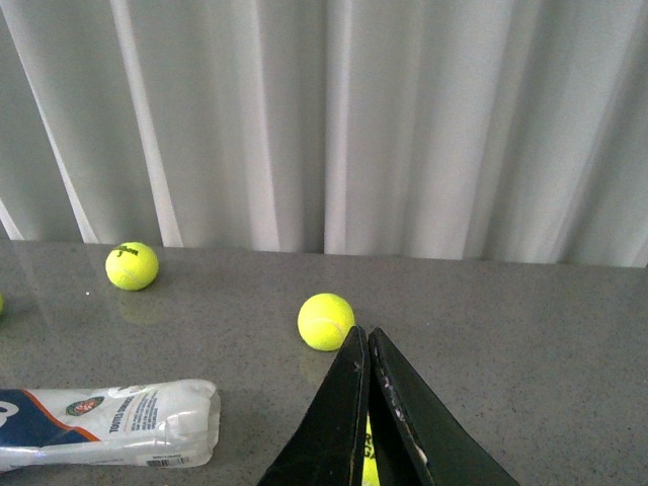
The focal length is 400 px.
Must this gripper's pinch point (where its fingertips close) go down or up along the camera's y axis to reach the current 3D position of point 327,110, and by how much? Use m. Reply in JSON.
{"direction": "up", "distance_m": 0.218}

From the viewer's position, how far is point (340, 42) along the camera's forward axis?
0.512 metres

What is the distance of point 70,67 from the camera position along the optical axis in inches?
22.08

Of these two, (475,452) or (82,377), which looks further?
(82,377)

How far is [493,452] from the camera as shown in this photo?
0.377 m

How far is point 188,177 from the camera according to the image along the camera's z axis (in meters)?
0.637

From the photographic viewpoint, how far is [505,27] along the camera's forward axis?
489 mm

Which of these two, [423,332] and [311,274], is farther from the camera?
[311,274]

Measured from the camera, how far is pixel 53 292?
0.588 m

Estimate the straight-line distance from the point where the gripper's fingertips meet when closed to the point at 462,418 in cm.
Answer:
36.8

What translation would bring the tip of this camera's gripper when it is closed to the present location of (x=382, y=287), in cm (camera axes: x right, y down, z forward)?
(7.9, 3.6, 50.7)

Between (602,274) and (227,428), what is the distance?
24.00 inches

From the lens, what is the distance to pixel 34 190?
68.3cm

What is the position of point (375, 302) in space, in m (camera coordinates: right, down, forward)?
(0.072, 0.077, 0.574)

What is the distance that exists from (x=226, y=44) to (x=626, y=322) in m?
0.658

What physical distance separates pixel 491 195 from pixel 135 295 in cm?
56.8

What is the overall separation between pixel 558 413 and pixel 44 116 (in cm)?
75.9

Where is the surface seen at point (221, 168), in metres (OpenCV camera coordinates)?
(-0.166, -0.128, 0.648)

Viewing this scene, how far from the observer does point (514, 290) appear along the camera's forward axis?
60.3 centimetres

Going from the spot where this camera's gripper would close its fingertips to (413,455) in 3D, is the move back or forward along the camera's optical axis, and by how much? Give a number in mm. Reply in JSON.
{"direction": "back", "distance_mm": 38}

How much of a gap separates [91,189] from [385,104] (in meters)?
0.488

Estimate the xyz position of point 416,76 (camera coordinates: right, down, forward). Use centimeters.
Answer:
(12.5, -23.3, 54.4)

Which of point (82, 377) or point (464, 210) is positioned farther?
point (464, 210)

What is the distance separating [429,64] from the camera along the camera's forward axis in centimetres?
53.4

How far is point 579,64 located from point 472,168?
182mm

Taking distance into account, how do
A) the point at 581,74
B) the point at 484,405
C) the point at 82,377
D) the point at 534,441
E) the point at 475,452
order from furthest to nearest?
1. the point at 581,74
2. the point at 82,377
3. the point at 484,405
4. the point at 534,441
5. the point at 475,452

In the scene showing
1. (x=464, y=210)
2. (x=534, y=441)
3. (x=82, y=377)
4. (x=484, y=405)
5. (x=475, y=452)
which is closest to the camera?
(x=475, y=452)
